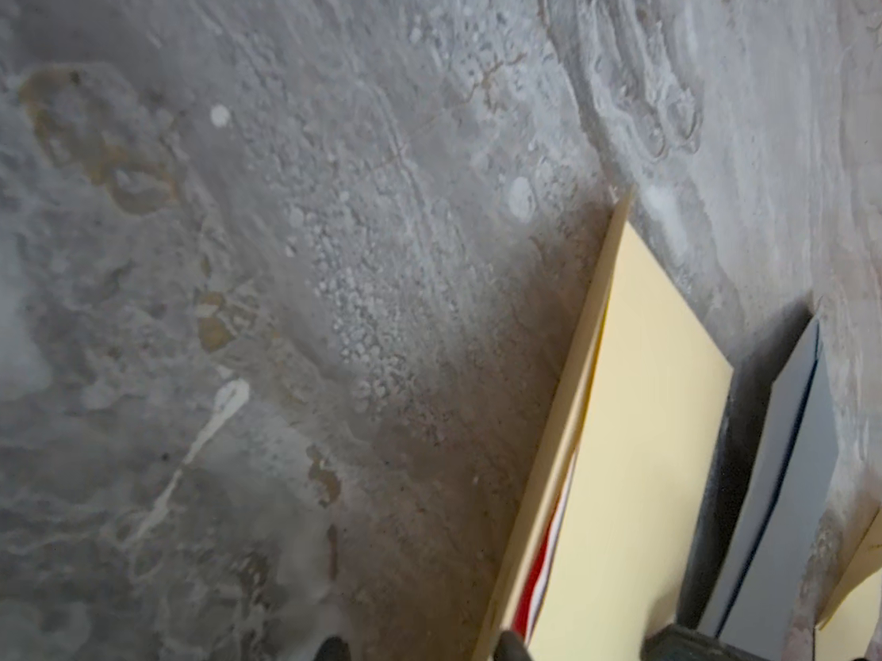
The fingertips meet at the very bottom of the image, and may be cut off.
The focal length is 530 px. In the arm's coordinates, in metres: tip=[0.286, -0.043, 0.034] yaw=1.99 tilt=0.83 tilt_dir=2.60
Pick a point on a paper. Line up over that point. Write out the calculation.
Paper: at (642, 399)
Where the gripper would land: (363, 615)
Error right in the picture ≈ 0.105 m
Error up in the picture ≈ 0.033 m
Picture right, in the arm's axes = (cos(yaw), sin(yaw)) = (cos(1.99), sin(1.99)) = (-0.407, 0.913)
Picture up, in the arm's axes = (-sin(yaw), cos(yaw)) = (-0.913, -0.407)
Move = error right · picture right + error up · picture up = 0.105 · (-0.407, 0.913) + 0.033 · (-0.913, -0.407) = (-0.073, 0.082) m
Goal = tip + move = (0.286, -0.043) + (-0.073, 0.082) = (0.213, 0.039) m
Length of the move = √((-0.073)² + 0.082²) = 0.110 m
Lined up to begin with (within 0.02 m)? 0.110 ≥ 0.02, so no
